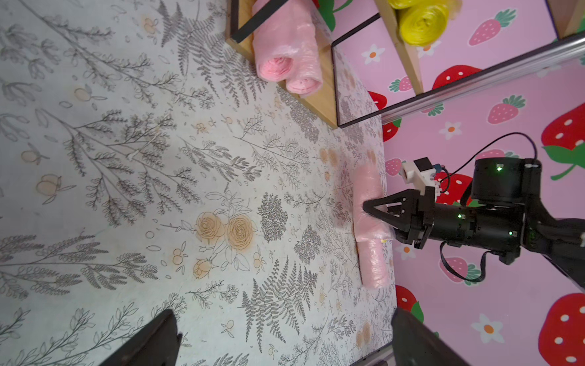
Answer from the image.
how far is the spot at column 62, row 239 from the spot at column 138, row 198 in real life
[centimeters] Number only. 5.1
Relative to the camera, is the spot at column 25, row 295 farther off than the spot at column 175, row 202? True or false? False.
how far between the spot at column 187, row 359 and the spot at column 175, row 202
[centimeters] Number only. 12.9
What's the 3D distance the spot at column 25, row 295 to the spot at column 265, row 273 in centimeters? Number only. 19.7
